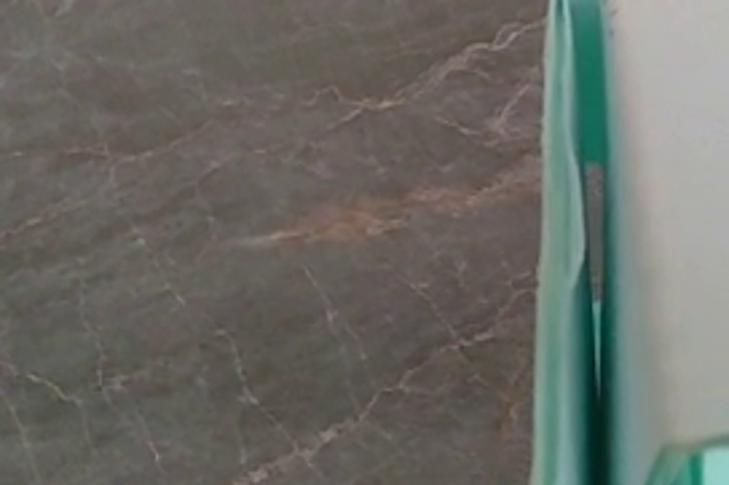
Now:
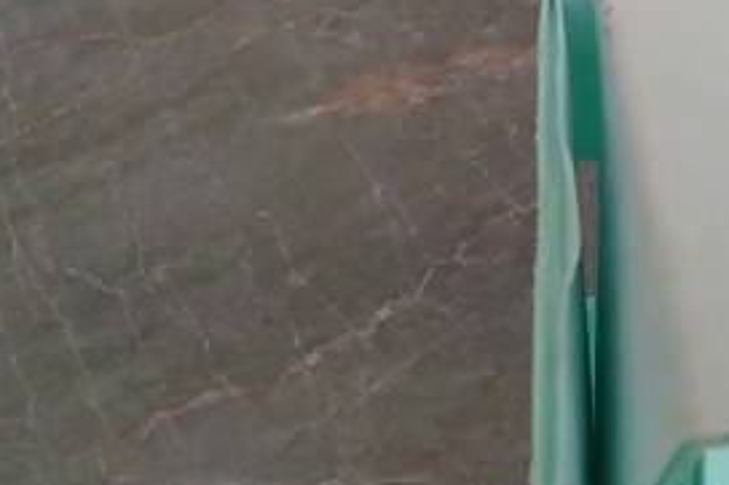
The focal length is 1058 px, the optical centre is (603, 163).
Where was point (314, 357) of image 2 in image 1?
[259, 475]
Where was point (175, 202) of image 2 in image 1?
[138, 316]
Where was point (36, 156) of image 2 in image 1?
[7, 263]
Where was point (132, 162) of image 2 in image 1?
[100, 274]
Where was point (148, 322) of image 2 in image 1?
[103, 432]
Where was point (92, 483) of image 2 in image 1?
out of view
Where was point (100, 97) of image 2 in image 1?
[74, 209]
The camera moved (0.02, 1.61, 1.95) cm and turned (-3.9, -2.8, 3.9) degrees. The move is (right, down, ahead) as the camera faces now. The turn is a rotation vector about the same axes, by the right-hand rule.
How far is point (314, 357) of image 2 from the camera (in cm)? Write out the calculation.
In image 1: (259, 475)
Lens distortion: small
Without the rotation = (259, 475) rotated by (3.9, 2.8, -3.9) degrees = (340, 415)
Disparity in y = 415 - 357 = 58 px
Pixels from centre = 415 - 163 = 252 px
Depth = (focal length · move down - pixels from centre · move ahead) / disparity = (1058 · 1.61 - 252 · 1.95) / 58 = (1703.38 - 491.4) / 58 = 1211.98 / 58 = 20.9 cm
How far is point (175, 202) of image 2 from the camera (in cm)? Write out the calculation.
In image 1: (138, 316)
Lens distortion: small
Without the rotation = (138, 316) rotated by (3.9, 2.8, -3.9) degrees = (211, 269)
Disparity in y = 269 - 202 = 67 px
Pixels from centre = 269 - 163 = 106 px
Depth = (focal length · move down - pixels from centre · move ahead) / disparity = (1058 · 1.61 - 106 · 1.95) / 67 = (1703.38 - 206.7) / 67 = 1496.68 / 67 = 22.3 cm
